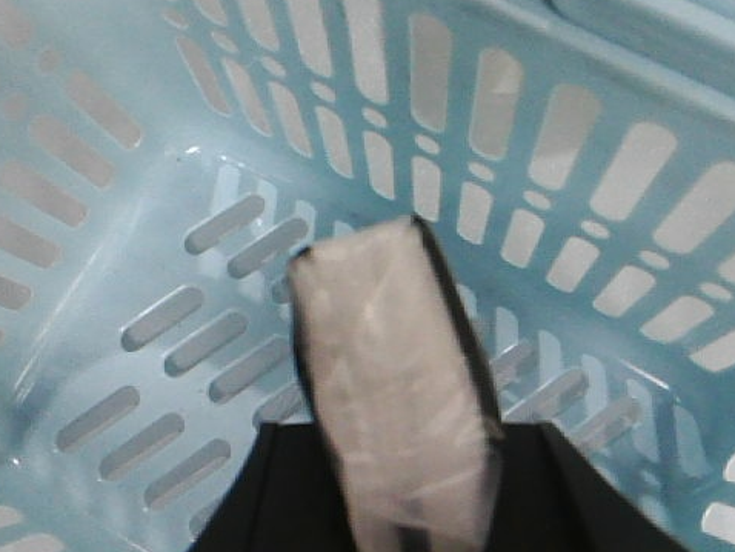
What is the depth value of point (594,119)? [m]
Around 0.175 meters.
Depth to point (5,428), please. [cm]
The camera is 31.1 centimeters from point (5,428).
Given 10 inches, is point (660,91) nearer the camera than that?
yes
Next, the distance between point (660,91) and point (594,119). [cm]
Best guess: 2.2 centimeters.
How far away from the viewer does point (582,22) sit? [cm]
The camera is 15.2 centimeters from point (582,22).
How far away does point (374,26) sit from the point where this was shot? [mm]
That's 192 millimeters.
